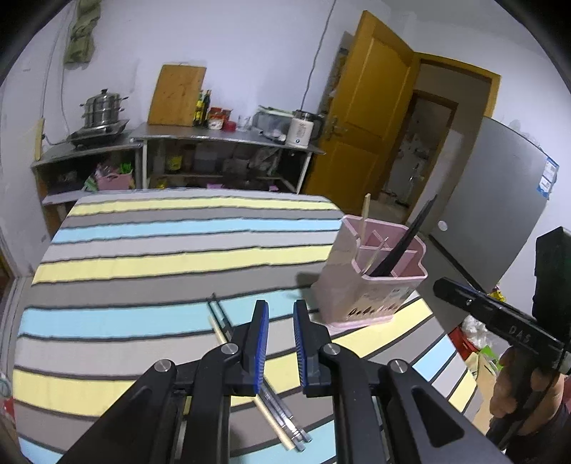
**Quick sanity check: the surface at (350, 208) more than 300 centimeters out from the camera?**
No.

